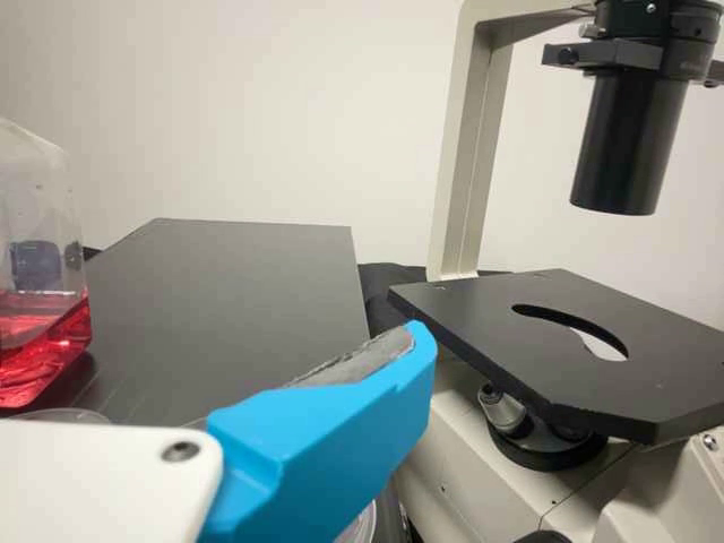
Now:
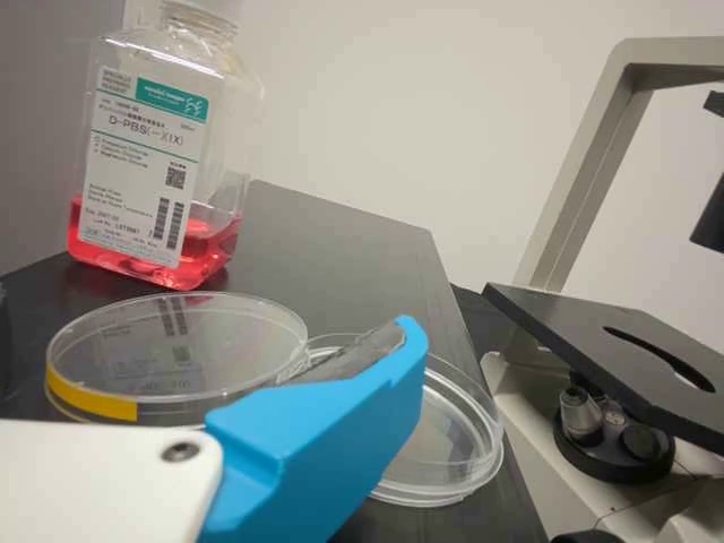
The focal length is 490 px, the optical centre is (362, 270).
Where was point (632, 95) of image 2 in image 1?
[492, 54]
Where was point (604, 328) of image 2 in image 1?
[513, 308]
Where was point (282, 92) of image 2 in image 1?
[176, 111]
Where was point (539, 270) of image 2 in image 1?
[447, 251]
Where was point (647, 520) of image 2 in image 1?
[589, 506]
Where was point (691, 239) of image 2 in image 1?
[571, 201]
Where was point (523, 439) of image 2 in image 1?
[458, 439]
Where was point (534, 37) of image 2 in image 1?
out of view
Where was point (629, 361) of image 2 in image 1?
[534, 347]
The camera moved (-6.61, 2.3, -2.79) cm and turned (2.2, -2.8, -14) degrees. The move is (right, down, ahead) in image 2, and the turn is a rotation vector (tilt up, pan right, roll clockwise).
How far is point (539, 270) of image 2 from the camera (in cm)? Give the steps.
Match in image 1: (447, 251)
Lens distortion: small
Without the rotation = (447, 251) rotated by (-2.2, 2.8, 14) degrees = (471, 294)
Disparity in x = 471 - 539 = -68 px
Pixels from centre = 471 - 362 = 109 px
Depth = (focal length × move right - pixels from centre × move ahead) / disparity = (490 × (-6.61) - 109 × (-2.79)) / (-68) = (-3238.9 - (-304.11)) / (-68) = -2934.79 / (-68) = 43.2 cm
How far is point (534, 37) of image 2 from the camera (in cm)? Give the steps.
Match in image 1: out of view, so can't triangulate
Depth ≈ 92.5 cm
